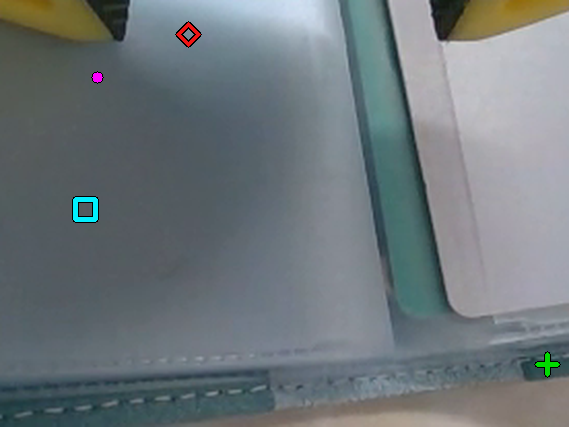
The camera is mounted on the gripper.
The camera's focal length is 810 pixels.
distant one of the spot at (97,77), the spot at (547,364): The spot at (547,364)
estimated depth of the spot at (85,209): 8.7 cm
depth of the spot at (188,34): 10.0 cm
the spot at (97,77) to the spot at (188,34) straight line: 1.3 cm
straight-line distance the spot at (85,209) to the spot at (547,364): 7.6 cm
